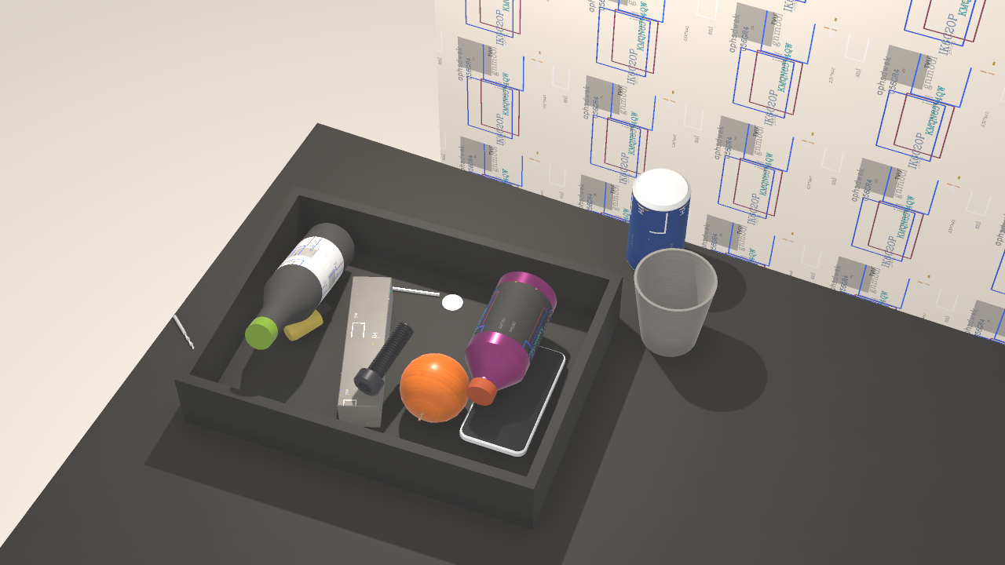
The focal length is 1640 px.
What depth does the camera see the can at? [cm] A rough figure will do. 182 centimetres
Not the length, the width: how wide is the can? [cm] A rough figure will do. 6 centimetres
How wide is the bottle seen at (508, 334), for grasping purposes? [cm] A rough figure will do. 7 centimetres
